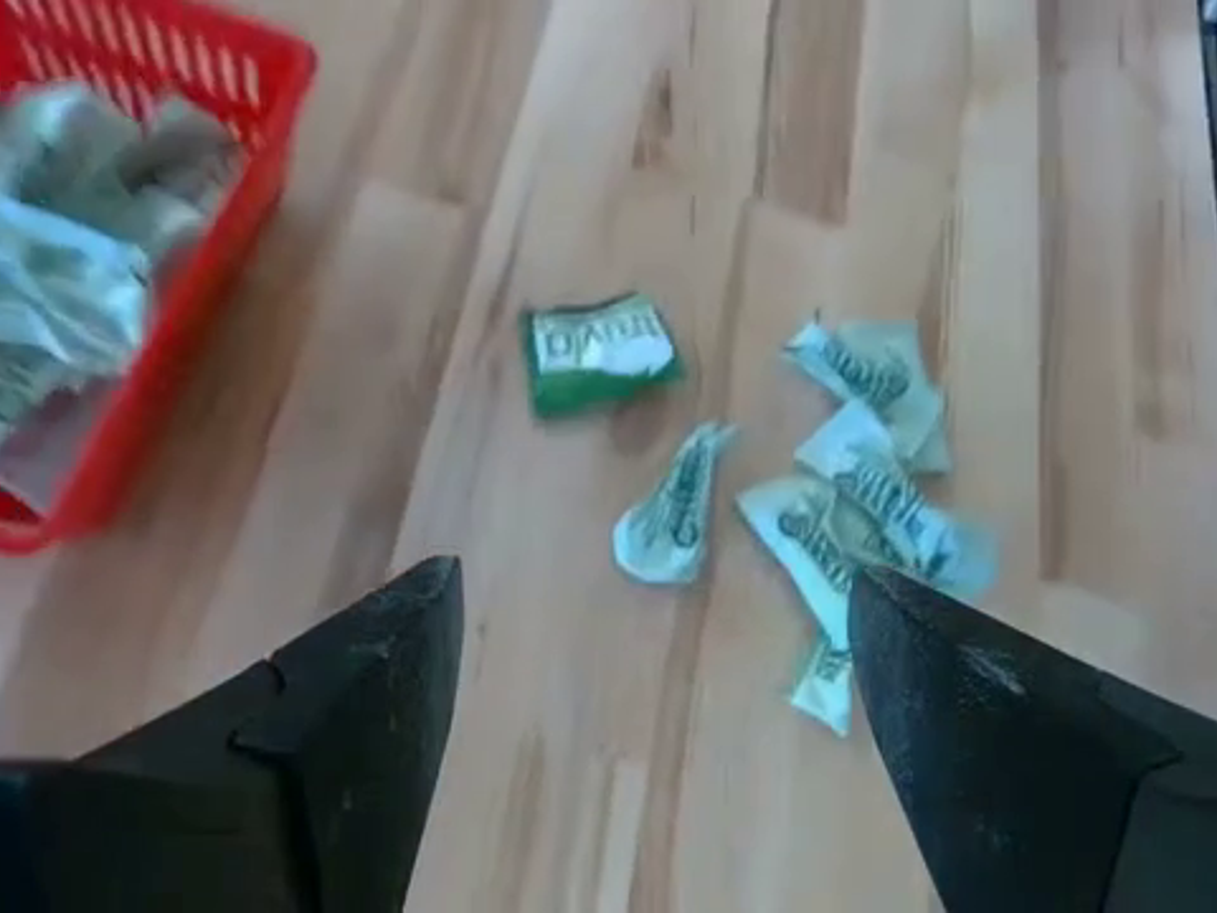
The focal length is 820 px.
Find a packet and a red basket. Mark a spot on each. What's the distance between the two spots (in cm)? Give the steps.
Packet: at (657, 536), depth ≈ 25.8 cm
Red basket: at (145, 49), depth ≈ 23.7 cm
Offset across the image ≈ 20.8 cm
Depth offset = 25.8 − 23.7 = 2.1 cm
Distance = √(offset across the image² + depth offset²) = √(20.8² + 2.1²) = 20.9 cm
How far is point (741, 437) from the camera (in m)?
0.28
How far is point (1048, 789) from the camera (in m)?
0.07
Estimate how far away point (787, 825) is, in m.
0.24
